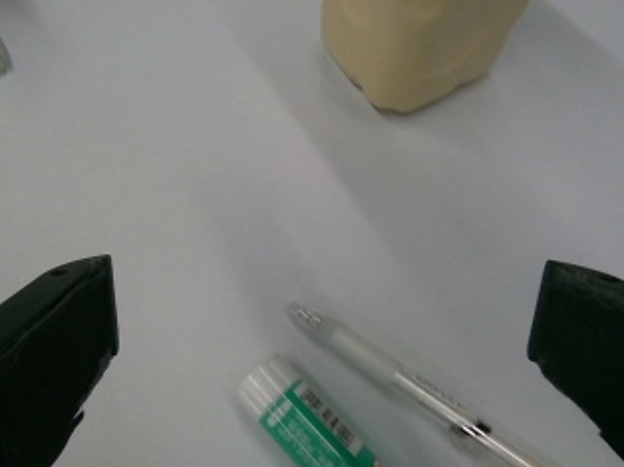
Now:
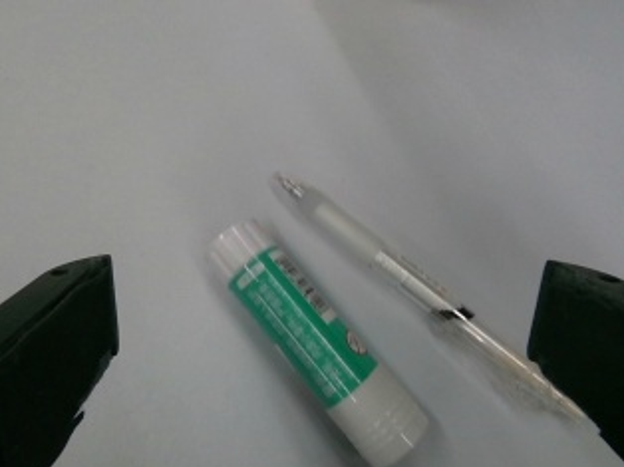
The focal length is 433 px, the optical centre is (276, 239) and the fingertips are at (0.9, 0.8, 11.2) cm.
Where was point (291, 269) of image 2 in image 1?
[315, 402]
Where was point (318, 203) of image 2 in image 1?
[335, 329]
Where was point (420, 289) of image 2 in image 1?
[437, 406]
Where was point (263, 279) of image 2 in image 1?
[291, 416]
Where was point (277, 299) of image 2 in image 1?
[305, 434]
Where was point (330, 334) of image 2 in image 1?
[359, 466]
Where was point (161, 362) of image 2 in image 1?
out of view
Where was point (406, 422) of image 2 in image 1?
out of view
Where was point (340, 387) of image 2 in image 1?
out of view
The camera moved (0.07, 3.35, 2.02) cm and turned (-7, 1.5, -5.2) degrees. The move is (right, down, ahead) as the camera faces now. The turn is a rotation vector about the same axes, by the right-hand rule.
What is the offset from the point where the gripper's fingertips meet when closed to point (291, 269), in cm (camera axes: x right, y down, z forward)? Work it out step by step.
Same point in image 1: (315, 402)
Lens distortion: small
With the camera's turn undone = (315, 402) rotated by (7, -1.5, 5.2) degrees = (290, 346)
Shift in y = 346 − 269 = 77 px
Pixels from centre = 346 − 239 = 107 px
Depth = (focal length × move down − pixels from centre × move ahead) ÷ shift = (433 × 3.35 − 107 × 2.02) ÷ 77 = (1450.55 − 216.14) ÷ 77 = 1234.41 ÷ 77 = 16.0 cm
Right of the camera = (x − centre x) × depth ÷ focal length = (291 − 276) × 16.0 ÷ 433 = 0.6 cm
Down from the camera = (y − centre y) × depth ÷ focal length = (269 − 239) × 16.0 ÷ 433 = 1.1 cm
Offset = (right, down, depth) − fingertips = (0.6, 1.1, 16.0) − (0.9, 0.8, 11.2) = (-0.3, 0.3, 4.8) cm
If I closed now, would that point be between the fingertips? no
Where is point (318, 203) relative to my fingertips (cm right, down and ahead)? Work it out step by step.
Same point in image 1: (335, 329)
Lens distortion: small
With the camera's turn undone = (335, 329) rotated by (7, -1.5, 5.2) degrees = (317, 279)
Shift in y = 279 − 203 = 76 px
Pixels from centre = 279 − 239 = 40 px
Depth = (focal length × move down − pixels from centre × move ahead) ÷ shift = (433 × 3.35 − 40 × 2.02) ÷ 76 = (1450.55 − 80.8) ÷ 76 = 1369.75 ÷ 76 = 18.0 cm
Right of the camera = (x − centre x) × depth ÷ focal length = (318 − 276) × 18.0 ÷ 433 = 1.7 cm
Down from the camera = (y − centre y) × depth ÷ focal length = (203 − 239) × 18.0 ÷ 433 = -1.5 cm
Offset = (right, down, depth) − fingertips = (1.7, -1.5, 18.0) − (0.9, 0.8, 11.2) = (0.8, -2.3, 6.8) cm
If I closed now, would that point be between the fingertips? no
